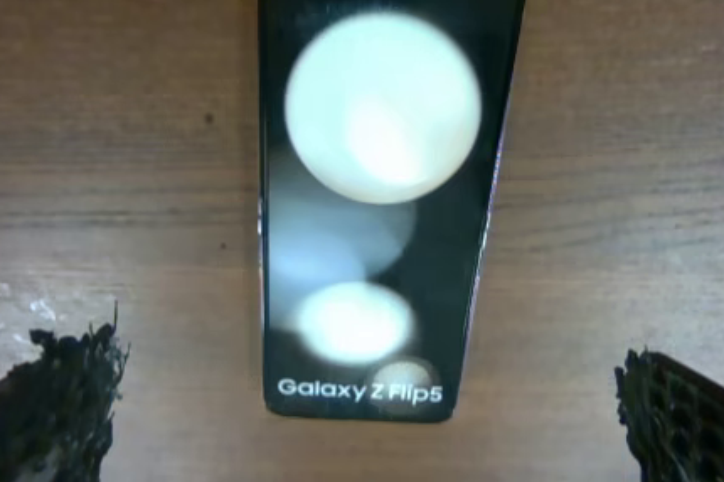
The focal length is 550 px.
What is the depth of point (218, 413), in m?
0.211
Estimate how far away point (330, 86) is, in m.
0.155
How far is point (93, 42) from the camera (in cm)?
15.8
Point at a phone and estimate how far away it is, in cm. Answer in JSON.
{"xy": [391, 5], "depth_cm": 14.6}
